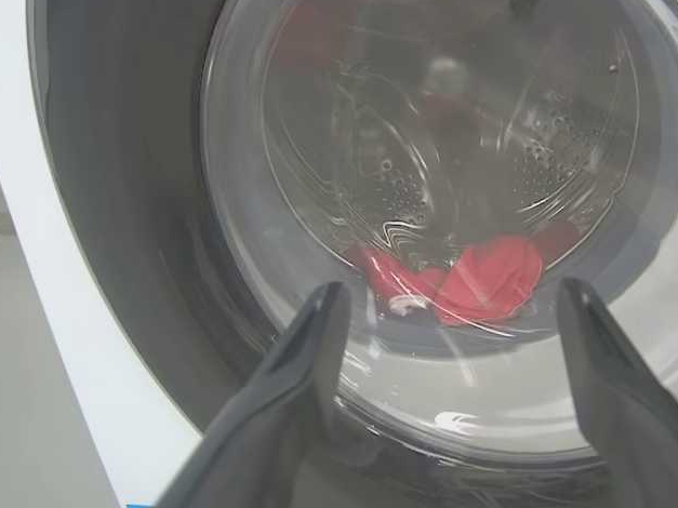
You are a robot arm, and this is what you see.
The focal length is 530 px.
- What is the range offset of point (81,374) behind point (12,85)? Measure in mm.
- 108 mm
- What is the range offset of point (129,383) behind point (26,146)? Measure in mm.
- 88 mm
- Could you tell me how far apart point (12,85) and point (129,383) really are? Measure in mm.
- 218 mm
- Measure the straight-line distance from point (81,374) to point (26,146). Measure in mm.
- 174 mm
